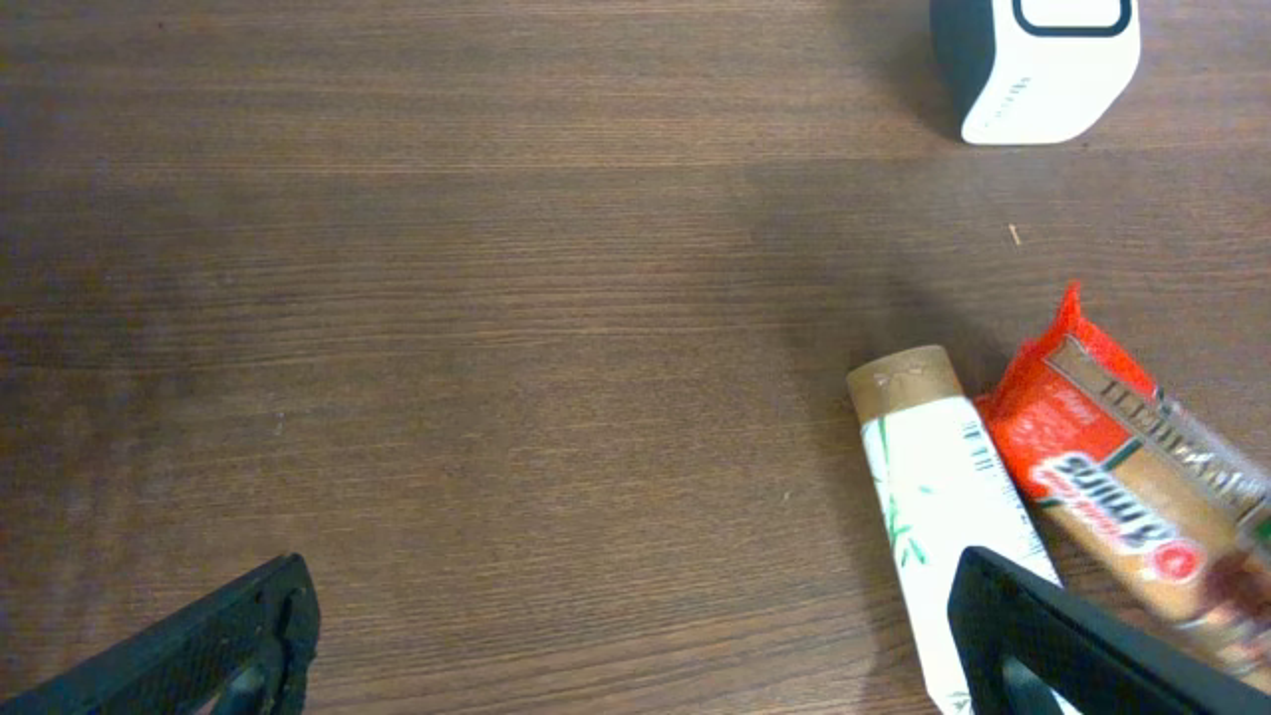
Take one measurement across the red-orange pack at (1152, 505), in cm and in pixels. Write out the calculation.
Physical size ≈ 6.9 cm
Edges: (1100, 558), (1219, 439)
Size in the image = √((1219 - 1100)² + (558 - 439)²) = 168 px
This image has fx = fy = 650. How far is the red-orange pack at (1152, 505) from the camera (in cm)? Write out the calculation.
Depth = focal length × physical size / size in the image = 650 × 6.9 / 168 = 26.7 cm
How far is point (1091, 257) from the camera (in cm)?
38.1
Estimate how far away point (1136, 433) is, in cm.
26.5
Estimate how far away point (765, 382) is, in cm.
33.3
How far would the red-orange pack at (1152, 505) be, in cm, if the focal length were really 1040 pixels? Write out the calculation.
Depth = focal length × physical size / size in the image = 1040 × 6.9 / 168 = 42.7 cm
